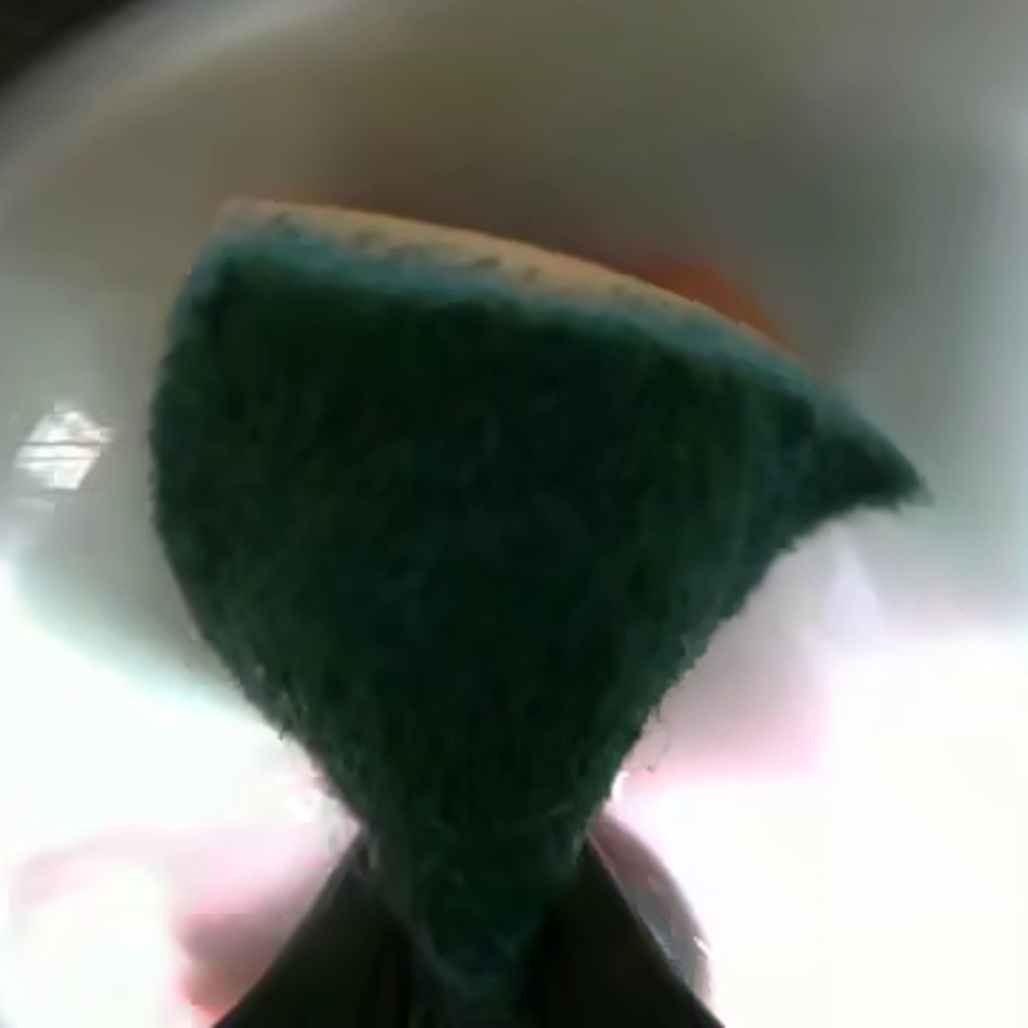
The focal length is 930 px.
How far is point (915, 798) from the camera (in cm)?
10.2
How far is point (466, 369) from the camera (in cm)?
6.9
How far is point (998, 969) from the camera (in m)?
0.112
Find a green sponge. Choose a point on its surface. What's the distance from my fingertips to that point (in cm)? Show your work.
Where the fingertips would meet: pixel (463, 843), depth ≈ 9.5 cm
Green sponge: pixel (501, 461), depth ≈ 6.8 cm
Forward = object depth − fingertip depth = 6.8 − 9.5 = -2.7 cm
Right of the fingertips ≈ 0.3 cm
Down from the fingertips ≈ -3.8 cm
Straight-line distance = √(forward² + right² + down²) = √((-2.7)² + 0.3² + (-3.8)²) = 4.7 cm
